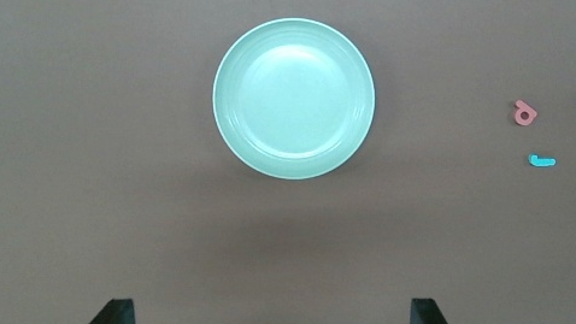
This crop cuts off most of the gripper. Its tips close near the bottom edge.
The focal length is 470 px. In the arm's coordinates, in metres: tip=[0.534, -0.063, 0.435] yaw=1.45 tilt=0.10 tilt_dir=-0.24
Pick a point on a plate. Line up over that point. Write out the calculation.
Plate: pixel (293, 96)
Going straight down, the gripper lands at: (299, 118)
Offset right in the picture ≈ -0.007 m
Offset up in the picture ≈ 0.026 m
Picture right, in the arm's axes = (cos(yaw), sin(yaw)) = (cos(1.45), sin(1.45)) = (0.121, 0.993)
Picture up, in the arm's axes = (-sin(yaw), cos(yaw)) = (-0.993, 0.121)
Move = offset right × picture right + offset up × picture up = -0.007 × (0.121, 0.993) + 0.026 × (-0.993, 0.121) = (-0.027, -0.004) m
Goal = tip + move = (0.534, -0.063) + (-0.027, -0.004) = (0.507, -0.067) m
Distance to move = √((-0.027)² + (-0.004)²) = 0.027 m
Already lined up (within 0.02 m)? 0.027 ≥ 0.02, so no
